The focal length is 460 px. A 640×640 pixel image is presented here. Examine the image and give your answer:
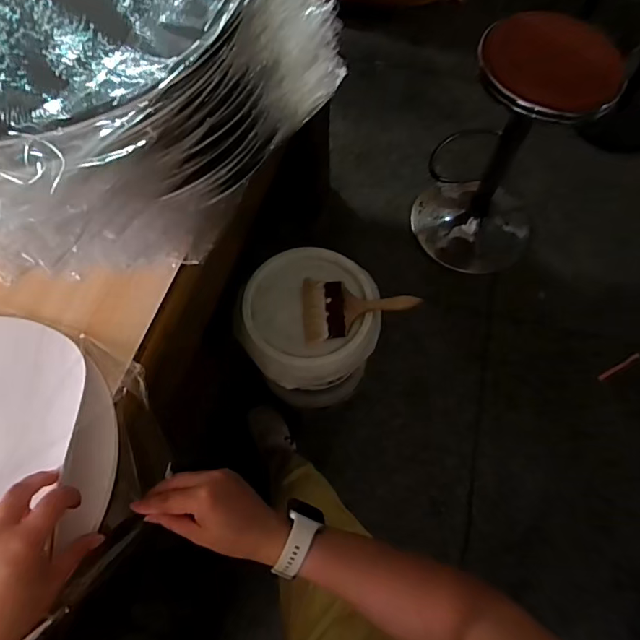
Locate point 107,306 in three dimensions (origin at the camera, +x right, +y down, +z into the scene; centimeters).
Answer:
(-22.4, -1.4, 48.5)

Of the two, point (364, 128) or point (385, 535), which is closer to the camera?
point (385, 535)

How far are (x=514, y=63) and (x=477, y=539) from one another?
1.103m

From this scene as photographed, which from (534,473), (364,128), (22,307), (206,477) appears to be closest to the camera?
(206,477)

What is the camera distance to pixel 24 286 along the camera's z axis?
19.42 inches

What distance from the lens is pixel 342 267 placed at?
89.0cm

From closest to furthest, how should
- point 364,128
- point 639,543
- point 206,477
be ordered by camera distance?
point 206,477
point 639,543
point 364,128

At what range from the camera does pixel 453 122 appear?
1.834 metres

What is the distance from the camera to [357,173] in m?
1.495

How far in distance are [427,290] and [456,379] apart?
0.944ft

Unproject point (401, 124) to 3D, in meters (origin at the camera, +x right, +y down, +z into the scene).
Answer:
(0.307, -0.738, 1.729)

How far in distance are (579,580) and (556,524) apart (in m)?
0.126

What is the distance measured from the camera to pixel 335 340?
81.5 centimetres

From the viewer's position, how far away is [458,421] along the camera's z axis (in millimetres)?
1264

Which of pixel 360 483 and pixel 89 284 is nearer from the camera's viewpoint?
pixel 89 284

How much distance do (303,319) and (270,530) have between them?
1.555 feet

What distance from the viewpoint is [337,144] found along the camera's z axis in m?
1.641

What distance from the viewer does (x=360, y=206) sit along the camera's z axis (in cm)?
150.2

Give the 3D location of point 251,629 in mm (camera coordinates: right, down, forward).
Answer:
(-153, 688, 1018)

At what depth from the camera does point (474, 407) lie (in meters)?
1.266

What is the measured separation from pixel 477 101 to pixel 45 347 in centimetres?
181.2

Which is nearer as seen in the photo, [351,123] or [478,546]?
[478,546]

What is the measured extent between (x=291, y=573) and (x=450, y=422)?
3.107ft
